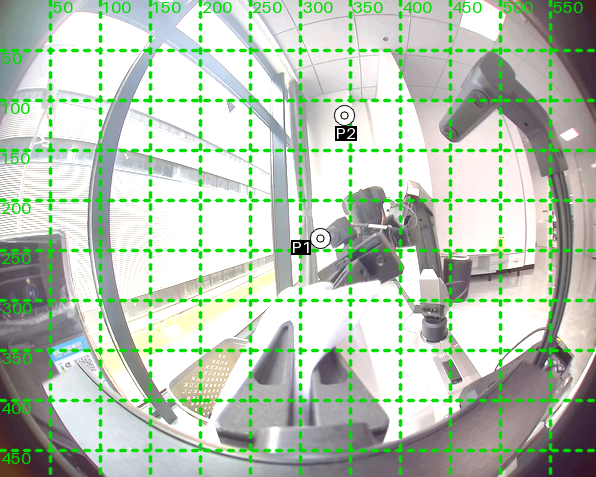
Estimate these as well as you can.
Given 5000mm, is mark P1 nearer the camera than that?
Yes.
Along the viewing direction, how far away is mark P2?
1825mm.
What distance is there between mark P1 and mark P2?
1739mm.
